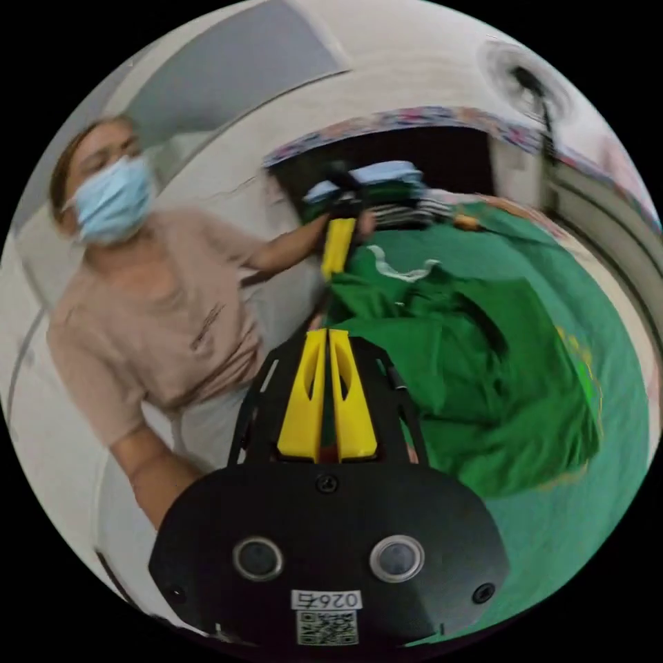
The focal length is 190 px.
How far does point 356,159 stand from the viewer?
33.44 inches
